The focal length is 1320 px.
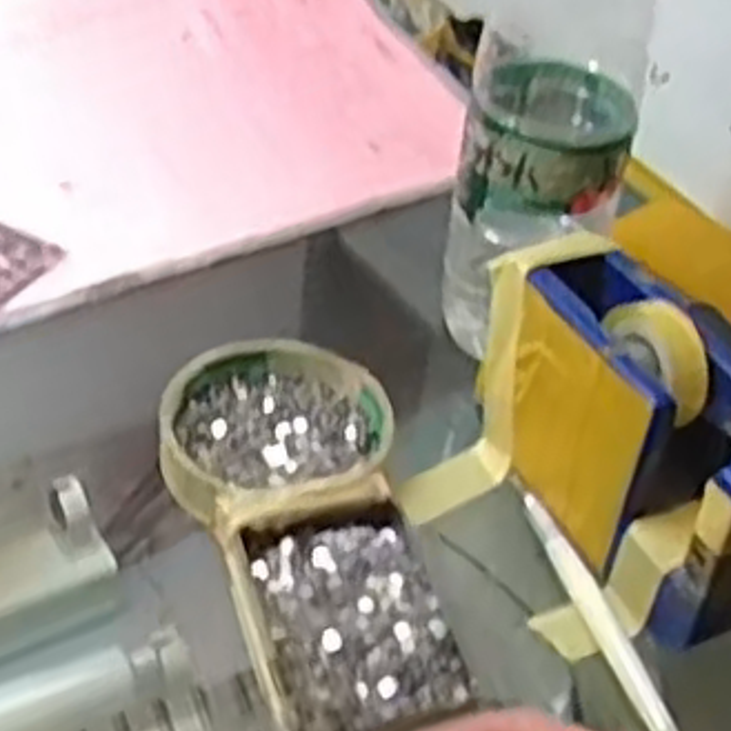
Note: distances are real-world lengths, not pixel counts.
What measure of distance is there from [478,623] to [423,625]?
0.241 meters

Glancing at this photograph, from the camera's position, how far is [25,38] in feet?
2.276

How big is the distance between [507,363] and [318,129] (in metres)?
0.255

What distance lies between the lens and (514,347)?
48.3cm

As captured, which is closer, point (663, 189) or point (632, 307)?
point (632, 307)

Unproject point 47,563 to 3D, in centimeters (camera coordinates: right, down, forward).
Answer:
(-15.5, 9.6, 65.9)

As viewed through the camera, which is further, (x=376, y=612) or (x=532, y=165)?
(x=532, y=165)

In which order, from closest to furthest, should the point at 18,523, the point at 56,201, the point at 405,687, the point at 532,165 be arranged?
1. the point at 405,687
2. the point at 532,165
3. the point at 56,201
4. the point at 18,523

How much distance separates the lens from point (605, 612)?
44.7 cm

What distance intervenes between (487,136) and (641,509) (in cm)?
15.3

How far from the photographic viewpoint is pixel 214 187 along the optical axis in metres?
0.644

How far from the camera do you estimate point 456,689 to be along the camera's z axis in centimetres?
41.5

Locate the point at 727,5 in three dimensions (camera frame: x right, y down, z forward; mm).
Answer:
(178, -176, 631)

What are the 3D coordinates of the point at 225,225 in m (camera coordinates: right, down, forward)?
(-0.066, -0.066, 0.619)

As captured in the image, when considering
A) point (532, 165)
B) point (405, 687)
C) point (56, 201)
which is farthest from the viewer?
point (56, 201)

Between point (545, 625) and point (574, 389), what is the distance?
0.080 metres

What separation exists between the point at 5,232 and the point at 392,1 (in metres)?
0.330

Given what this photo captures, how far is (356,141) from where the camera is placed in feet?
2.271

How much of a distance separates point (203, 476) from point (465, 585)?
241 millimetres

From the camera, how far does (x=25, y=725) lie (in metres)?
0.540

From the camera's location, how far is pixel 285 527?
0.455 metres

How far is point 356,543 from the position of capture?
46.1cm

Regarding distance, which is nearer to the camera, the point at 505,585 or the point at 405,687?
the point at 405,687
